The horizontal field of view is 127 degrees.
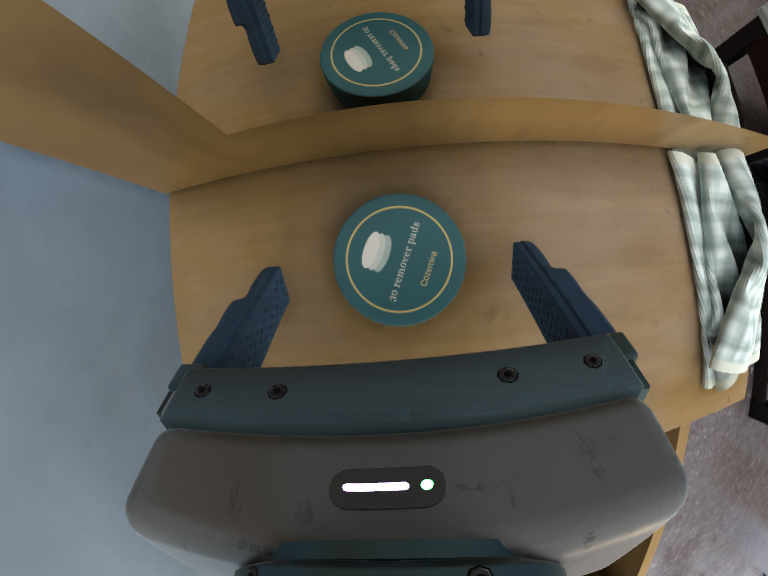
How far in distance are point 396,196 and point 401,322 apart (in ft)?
0.204

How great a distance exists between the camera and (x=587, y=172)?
183mm

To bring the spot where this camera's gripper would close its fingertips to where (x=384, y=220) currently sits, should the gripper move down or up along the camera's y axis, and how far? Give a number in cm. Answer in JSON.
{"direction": "up", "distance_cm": 2.5}

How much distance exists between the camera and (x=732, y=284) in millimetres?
161

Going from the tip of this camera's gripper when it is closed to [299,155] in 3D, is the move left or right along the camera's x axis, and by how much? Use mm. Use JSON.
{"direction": "left", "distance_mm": 54}

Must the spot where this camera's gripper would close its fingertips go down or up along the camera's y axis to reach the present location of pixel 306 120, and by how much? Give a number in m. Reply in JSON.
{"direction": "up", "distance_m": 0.067}

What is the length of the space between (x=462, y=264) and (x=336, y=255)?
6.2cm

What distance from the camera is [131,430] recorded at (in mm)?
543

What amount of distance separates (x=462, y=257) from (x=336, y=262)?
2.44 inches

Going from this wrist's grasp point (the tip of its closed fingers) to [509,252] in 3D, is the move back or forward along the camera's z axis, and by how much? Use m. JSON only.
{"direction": "forward", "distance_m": 0.025}

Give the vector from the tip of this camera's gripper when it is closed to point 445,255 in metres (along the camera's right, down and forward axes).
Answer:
(0.024, -0.008, 0.003)

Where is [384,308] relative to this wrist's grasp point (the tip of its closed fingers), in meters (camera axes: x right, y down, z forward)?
(-0.006, 0.018, 0.006)

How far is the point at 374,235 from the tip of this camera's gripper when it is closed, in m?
0.021

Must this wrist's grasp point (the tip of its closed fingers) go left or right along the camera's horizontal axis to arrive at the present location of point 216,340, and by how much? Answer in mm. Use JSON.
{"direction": "left", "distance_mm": 66}

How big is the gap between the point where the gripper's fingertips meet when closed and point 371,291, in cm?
1.7

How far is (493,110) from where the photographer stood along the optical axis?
0.468 ft

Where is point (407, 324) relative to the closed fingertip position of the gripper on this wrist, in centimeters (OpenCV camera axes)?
(0.5, 2.6, 0.5)

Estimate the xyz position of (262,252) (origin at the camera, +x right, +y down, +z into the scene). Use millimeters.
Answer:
(-73, -21, 200)

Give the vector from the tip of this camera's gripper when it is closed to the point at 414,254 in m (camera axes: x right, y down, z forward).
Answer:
(0.009, -0.008, 0.004)

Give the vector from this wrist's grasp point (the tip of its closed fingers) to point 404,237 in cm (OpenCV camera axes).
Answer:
(0.4, -1.7, 0.4)
